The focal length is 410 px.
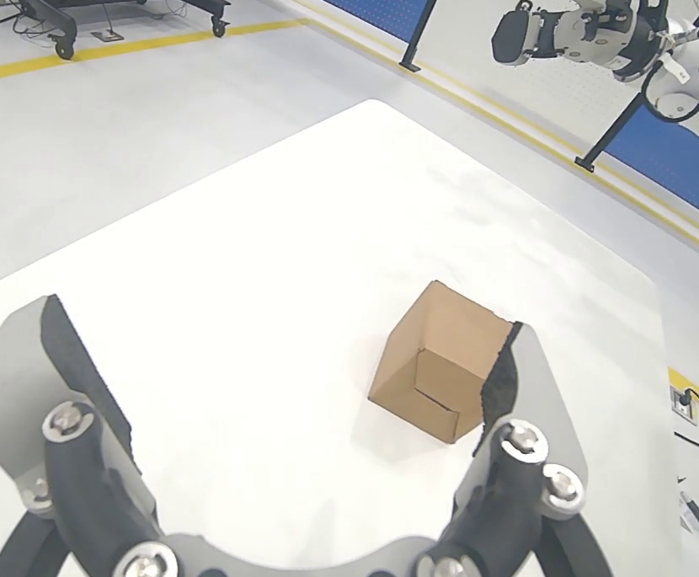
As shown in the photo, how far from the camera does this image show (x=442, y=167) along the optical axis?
68.6 centimetres

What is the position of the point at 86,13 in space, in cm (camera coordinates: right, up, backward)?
(-139.1, 147.4, -197.8)

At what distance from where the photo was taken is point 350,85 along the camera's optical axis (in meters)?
2.46

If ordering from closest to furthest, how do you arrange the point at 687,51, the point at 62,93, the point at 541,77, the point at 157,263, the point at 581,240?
the point at 157,263 < the point at 687,51 < the point at 581,240 < the point at 62,93 < the point at 541,77

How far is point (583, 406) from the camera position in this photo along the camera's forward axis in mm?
446

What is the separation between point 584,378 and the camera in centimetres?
47.8

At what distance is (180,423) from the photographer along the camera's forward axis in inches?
10.13

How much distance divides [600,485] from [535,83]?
2.97 meters

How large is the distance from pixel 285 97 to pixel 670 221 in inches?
101.76

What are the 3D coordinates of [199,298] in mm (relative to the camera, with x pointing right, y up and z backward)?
(-129, -8, -334)

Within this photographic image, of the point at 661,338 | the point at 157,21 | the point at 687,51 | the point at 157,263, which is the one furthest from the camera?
the point at 157,21

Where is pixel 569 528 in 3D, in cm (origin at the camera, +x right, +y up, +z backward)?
(4.3, -4.7, -7.9)

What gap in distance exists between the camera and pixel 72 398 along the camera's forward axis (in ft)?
0.26

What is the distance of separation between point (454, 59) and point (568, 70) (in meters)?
0.73

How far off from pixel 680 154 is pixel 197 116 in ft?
9.24

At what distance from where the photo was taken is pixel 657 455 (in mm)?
445

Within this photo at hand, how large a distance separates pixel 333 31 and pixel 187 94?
5.837 ft

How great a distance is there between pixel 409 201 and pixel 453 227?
7.0cm

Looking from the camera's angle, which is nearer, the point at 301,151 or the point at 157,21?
the point at 301,151

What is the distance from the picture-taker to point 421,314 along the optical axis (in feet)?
1.06

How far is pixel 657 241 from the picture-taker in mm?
2486

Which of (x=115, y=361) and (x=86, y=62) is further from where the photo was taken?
(x=86, y=62)

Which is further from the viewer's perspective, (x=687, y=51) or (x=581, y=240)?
(x=581, y=240)
